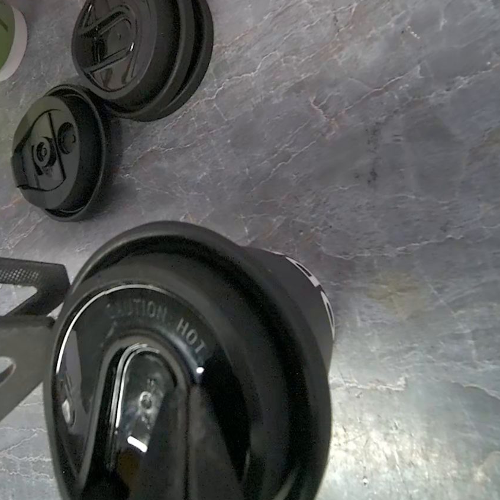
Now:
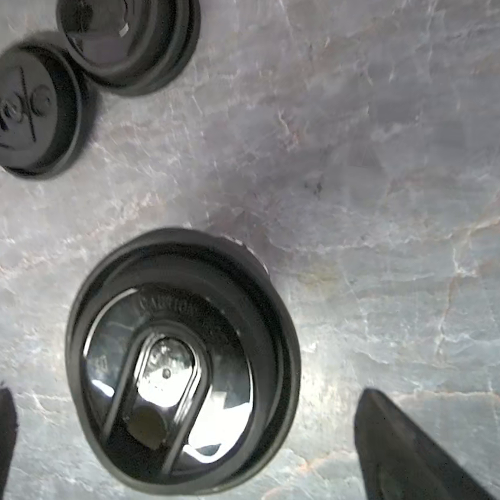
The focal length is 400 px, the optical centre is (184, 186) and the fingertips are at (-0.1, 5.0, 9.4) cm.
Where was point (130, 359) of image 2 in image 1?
[102, 383]
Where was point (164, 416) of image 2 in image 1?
[143, 457]
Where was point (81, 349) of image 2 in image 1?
[53, 373]
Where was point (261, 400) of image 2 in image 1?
[267, 436]
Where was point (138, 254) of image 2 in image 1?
[111, 256]
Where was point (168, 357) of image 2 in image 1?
[147, 378]
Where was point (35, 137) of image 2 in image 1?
[64, 175]
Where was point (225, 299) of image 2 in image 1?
[198, 293]
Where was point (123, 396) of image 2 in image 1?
[100, 433]
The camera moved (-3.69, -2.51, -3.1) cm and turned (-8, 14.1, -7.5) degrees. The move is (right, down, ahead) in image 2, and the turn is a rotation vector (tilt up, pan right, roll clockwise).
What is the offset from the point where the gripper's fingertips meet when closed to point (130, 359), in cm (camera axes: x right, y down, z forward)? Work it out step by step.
In image 1: (102, 383)
Lens distortion: small
With the camera's turn undone = (102, 383) rotated by (8, -14.1, 7.5) degrees = (-23, 313)
Shift in x = -23 - 130 = -153 px
Pixels from centre = -23 - 184 = -207 px
Depth = (focal length * move right - pixels from centre * move ahead) / shift = (400 * (-3.69) - (-207) * (-3.1)) / (-153) = (-1476 - 641.7) / (-153) = -2117.7 / (-153) = 13.8 cm
Right of the camera: about -1.9 cm
Down from the camera: about 5.6 cm
From the fingertips = (right, down, depth) - fingertips = (-1.9, 5.6, 13.8) - (-0.1, 5.0, 9.4) = (-1.8, 0.6, 4.4) cm
Between the fingers? no
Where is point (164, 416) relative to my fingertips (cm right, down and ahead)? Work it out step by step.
In image 1: (143, 457)
Lens distortion: small
With the camera's turn undone = (143, 457) rotated by (8, -14.1, 7.5) degrees = (15, 383)
Shift in x = 15 - 164 = -149 px
Pixels from centre = 15 - 184 = -169 px
Depth = (focal length * move right - pixels from centre * move ahead) / shift = (400 * (-3.69) - (-169) * (-3.1)) / (-149) = (-1476 - 523.9) / (-149) = -1999.9 / (-149) = 13.4 cm
Right of the camera: about -0.7 cm
Down from the camera: about 7.2 cm
From the fingertips = (right, down, depth) - fingertips = (-0.7, 7.2, 13.4) - (-0.1, 5.0, 9.4) = (-0.6, 2.2, 4.0) cm
Between the fingers? no
